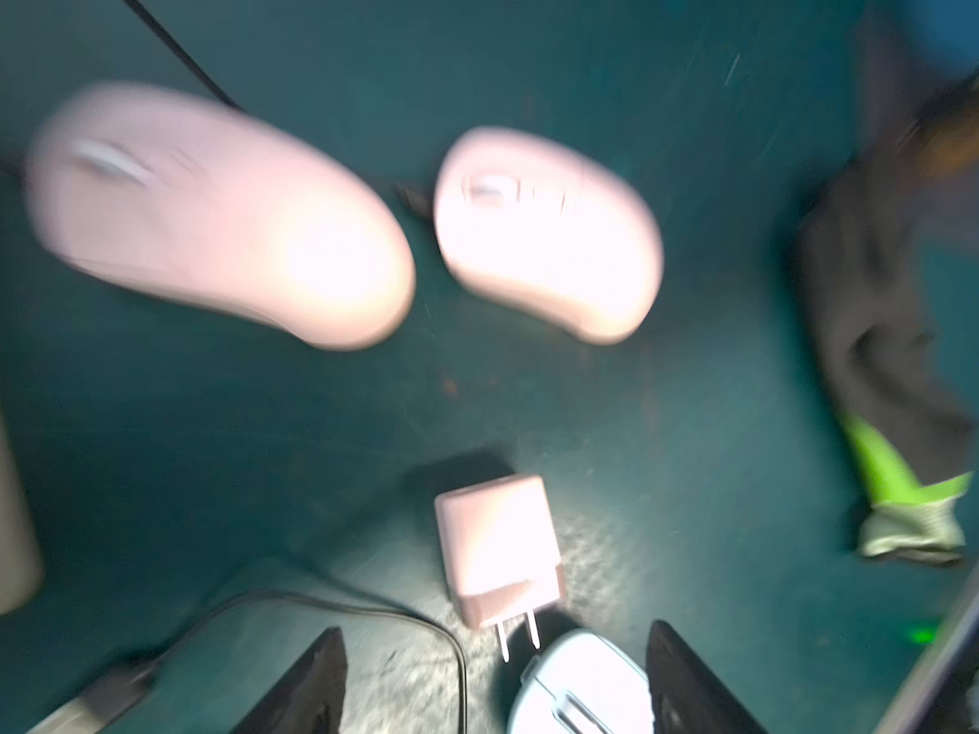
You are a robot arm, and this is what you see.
The approach-axis offset between the TCP and the pink charger near (500, 552) is 4.4 centimeters.
